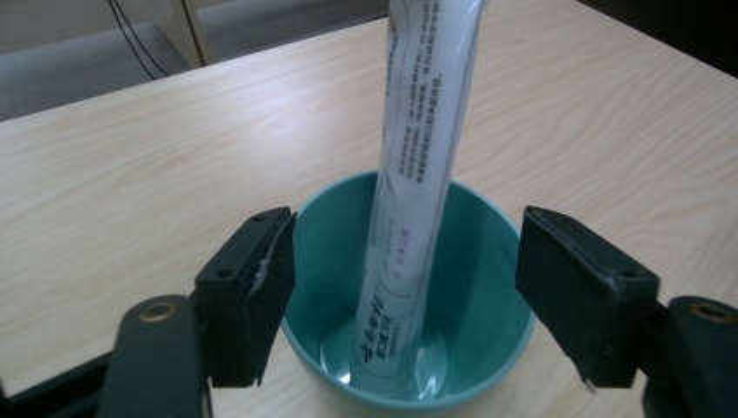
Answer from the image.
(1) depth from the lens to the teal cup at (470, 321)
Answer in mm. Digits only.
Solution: 171
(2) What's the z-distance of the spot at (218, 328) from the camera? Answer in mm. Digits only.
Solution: 69
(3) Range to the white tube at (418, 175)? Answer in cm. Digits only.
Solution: 11.5
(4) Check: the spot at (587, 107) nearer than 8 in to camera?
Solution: No.
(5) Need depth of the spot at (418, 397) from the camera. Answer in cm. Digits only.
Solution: 18.6
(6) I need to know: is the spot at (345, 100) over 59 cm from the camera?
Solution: No.
